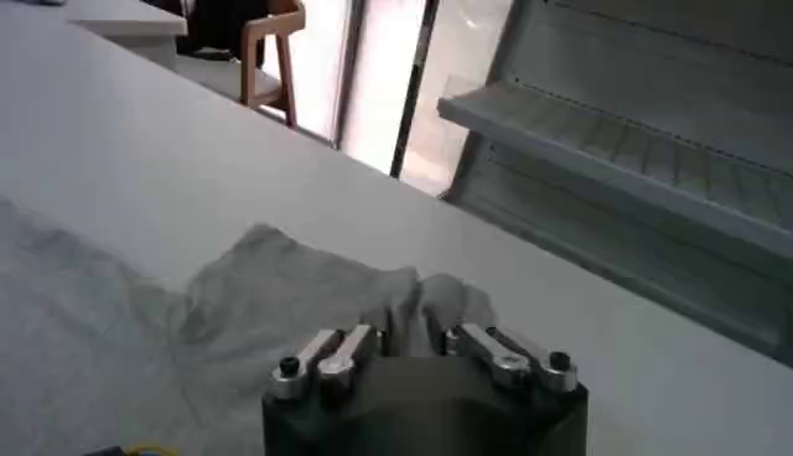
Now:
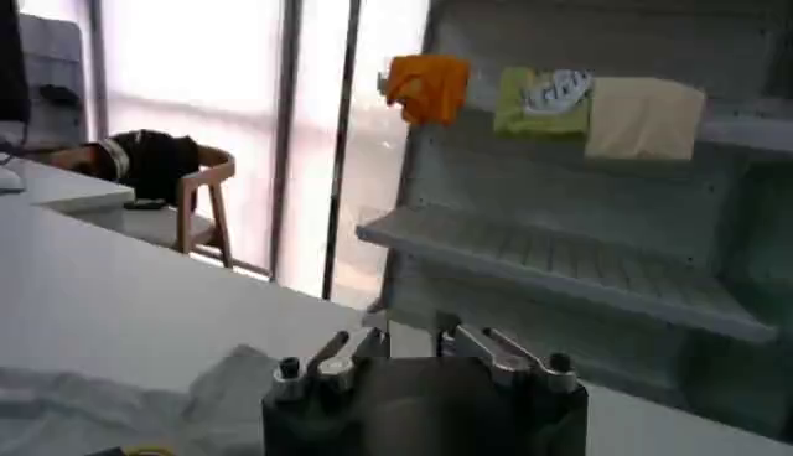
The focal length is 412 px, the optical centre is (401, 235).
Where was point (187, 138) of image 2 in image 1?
out of view
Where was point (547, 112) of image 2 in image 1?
out of view
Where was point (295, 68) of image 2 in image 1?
out of view
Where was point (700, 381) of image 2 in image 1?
out of view
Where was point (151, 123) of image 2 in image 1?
out of view
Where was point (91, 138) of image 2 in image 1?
out of view
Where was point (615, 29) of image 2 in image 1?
out of view
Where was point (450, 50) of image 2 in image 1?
out of view
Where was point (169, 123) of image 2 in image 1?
out of view
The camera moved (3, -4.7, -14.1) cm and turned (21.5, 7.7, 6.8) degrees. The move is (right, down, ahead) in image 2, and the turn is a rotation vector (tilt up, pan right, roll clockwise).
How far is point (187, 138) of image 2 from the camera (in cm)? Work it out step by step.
Match in image 1: out of view, so can't triangulate
Estimated depth ~ 180.9 cm
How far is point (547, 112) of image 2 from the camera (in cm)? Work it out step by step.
Match in image 1: out of view, so can't triangulate
Estimated depth ~ 84.0 cm
